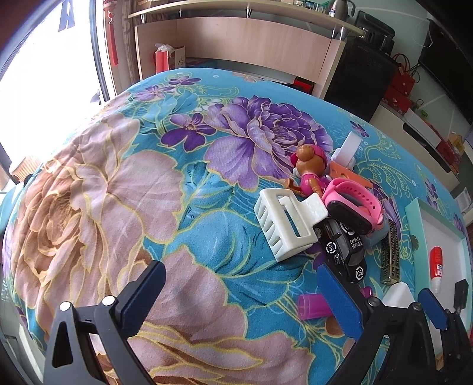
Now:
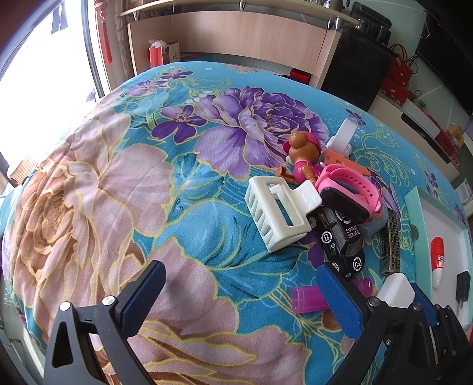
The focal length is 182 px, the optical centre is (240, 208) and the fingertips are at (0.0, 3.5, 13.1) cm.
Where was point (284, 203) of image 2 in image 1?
[292, 214]
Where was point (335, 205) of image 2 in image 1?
[340, 218]
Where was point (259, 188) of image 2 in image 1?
[269, 200]
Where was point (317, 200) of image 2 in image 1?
[324, 213]
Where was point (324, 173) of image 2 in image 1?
[331, 186]
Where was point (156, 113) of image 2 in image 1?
[165, 120]
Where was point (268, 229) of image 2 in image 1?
[277, 239]
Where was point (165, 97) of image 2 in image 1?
[174, 103]
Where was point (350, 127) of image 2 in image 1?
[355, 140]
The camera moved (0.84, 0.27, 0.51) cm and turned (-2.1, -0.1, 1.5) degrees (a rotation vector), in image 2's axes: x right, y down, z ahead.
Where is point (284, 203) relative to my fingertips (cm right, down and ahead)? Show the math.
Same point in image 1: (292, 214)
Lens distortion: small
With the camera's turn undone = (292, 214) rotated by (2.1, 0.1, -1.5) degrees = (292, 206)
Shift in x = 292 - 284 = 8 px, too small to triangulate
Depth by eye: about 13.8 cm
Right of the camera: about 3.5 cm
Down from the camera: about -0.4 cm
Offset = (right, down, depth) - fingertips = (3.5, -0.4, 13.8) - (0.0, 3.5, 13.1) = (3.5, -3.9, 0.7) cm
Between the fingers? no
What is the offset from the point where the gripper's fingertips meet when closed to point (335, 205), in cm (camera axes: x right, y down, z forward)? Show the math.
Same point in image 1: (340, 218)
Lens distortion: too large to triangulate
Depth by eye: about 12.3 cm
Right of the camera: about 7.2 cm
Down from the camera: about -0.2 cm
Offset = (right, down, depth) - fingertips = (7.2, -0.2, 12.3) - (0.0, 3.5, 13.1) = (7.2, -3.7, -0.8) cm
Between the fingers? no
